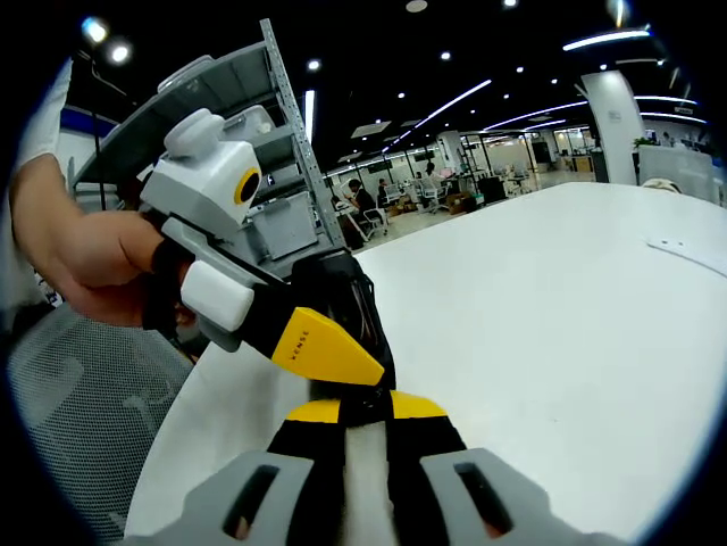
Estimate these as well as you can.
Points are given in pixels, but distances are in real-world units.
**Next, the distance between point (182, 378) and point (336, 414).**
0.285 m

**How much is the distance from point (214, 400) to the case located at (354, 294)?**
0.176 m

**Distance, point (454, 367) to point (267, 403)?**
0.138 m

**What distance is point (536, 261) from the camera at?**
0.215 m

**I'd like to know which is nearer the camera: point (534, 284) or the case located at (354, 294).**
the case located at (354, 294)

